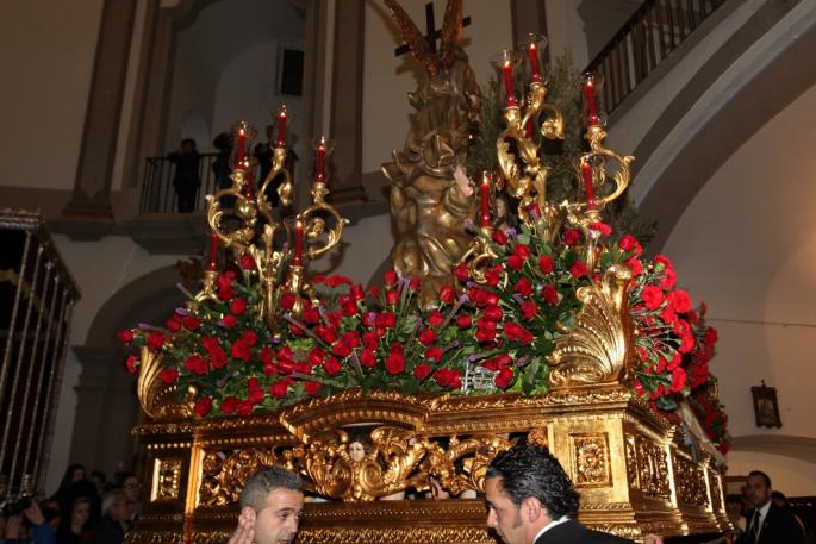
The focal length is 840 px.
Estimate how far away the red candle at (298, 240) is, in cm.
377.3
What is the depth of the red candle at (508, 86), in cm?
334.5
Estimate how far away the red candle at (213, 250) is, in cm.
391.0
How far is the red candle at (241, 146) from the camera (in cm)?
380.5
